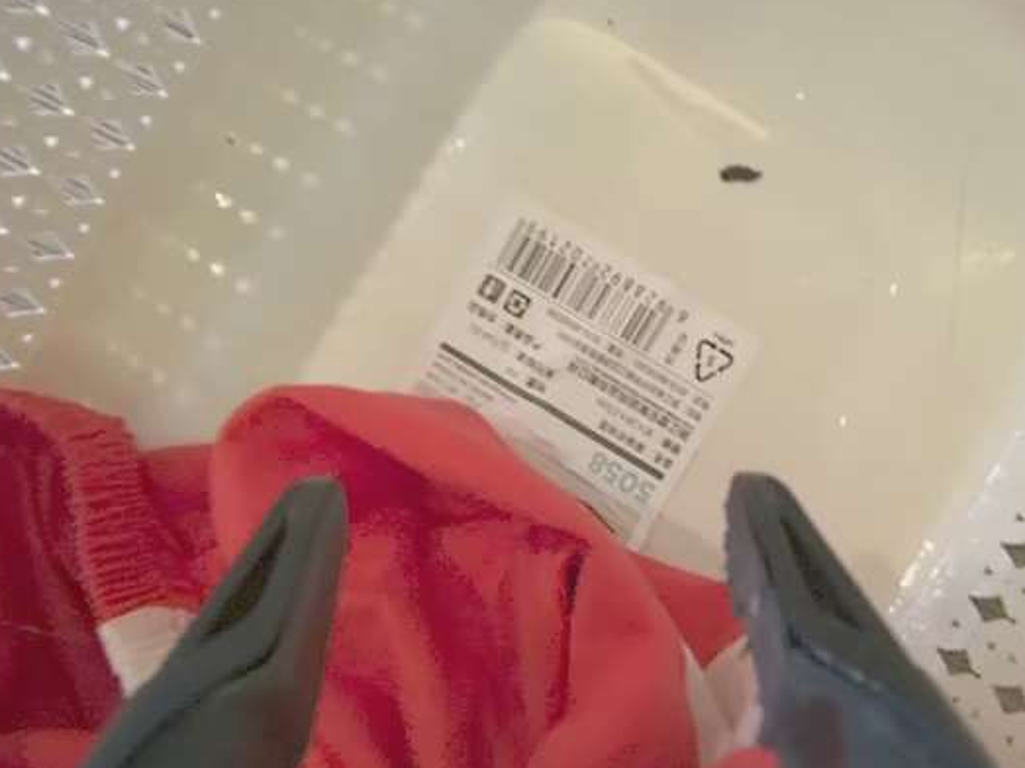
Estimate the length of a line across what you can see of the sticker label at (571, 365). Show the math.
Real span: about 6.5 cm
Edge pixels: (453, 294), (701, 444)
Span in the image = sqrt((701 - 453)^2 + (444 - 294)^2) = 290 px
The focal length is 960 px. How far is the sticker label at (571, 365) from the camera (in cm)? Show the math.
Depth = focal length * real span / span in the image = 960 * 6.5 / 290 = 21.5 cm
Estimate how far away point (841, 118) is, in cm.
21.0
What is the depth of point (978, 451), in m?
0.209
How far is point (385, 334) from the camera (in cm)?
21.3
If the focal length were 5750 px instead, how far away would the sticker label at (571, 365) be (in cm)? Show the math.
Depth = focal length * real span / span in the image = 5750 * 6.5 / 290 = 128.9 cm
